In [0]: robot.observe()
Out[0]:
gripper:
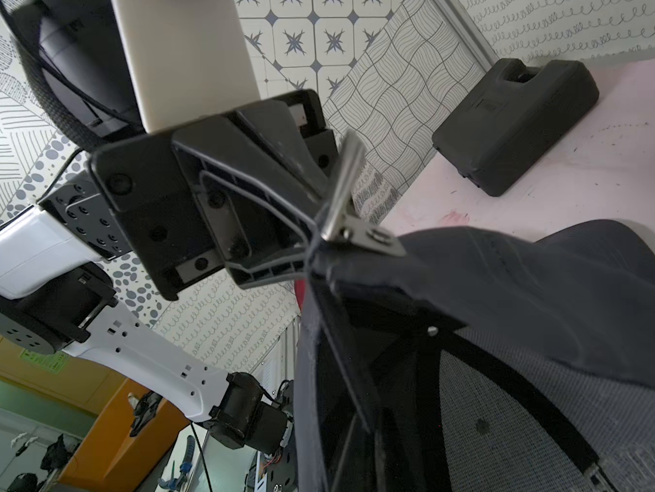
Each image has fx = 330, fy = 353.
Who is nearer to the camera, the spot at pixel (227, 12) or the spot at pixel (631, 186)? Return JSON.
{"answer": "spot at pixel (227, 12)"}
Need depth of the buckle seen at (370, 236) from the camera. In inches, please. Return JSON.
{"answer_in": 3.7}
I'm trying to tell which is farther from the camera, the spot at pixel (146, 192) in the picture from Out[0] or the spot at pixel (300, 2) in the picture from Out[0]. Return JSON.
{"answer": "spot at pixel (300, 2) in the picture from Out[0]"}
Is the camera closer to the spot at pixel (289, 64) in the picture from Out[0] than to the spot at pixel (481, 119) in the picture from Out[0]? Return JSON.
{"answer": false}
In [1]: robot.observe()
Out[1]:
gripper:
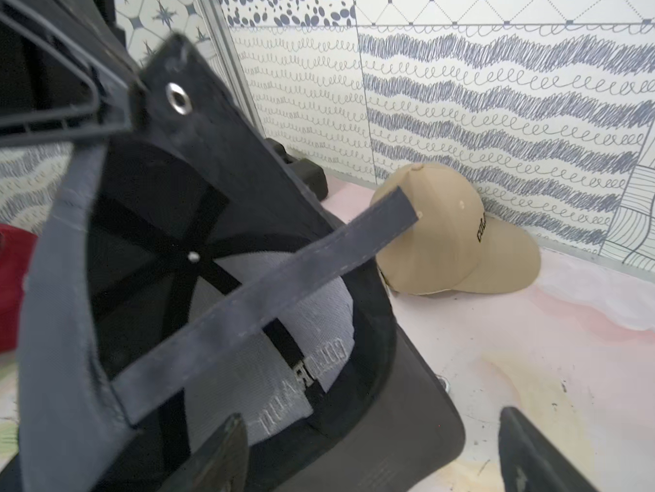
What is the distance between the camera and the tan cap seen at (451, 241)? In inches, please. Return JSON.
{"answer_in": 15.3}
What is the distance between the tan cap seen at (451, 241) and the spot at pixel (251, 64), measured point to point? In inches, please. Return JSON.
{"answer_in": 25.0}
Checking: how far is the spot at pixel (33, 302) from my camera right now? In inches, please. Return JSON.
{"answer_in": 5.6}
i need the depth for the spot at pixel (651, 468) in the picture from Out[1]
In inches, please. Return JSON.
{"answer_in": 9.8}
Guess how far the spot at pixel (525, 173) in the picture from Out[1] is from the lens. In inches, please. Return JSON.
{"answer_in": 17.5}
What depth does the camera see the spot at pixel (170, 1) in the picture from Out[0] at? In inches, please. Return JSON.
{"answer_in": 5.1}
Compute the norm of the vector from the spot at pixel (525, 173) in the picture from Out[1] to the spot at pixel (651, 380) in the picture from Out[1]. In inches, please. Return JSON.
{"answer_in": 10.9}
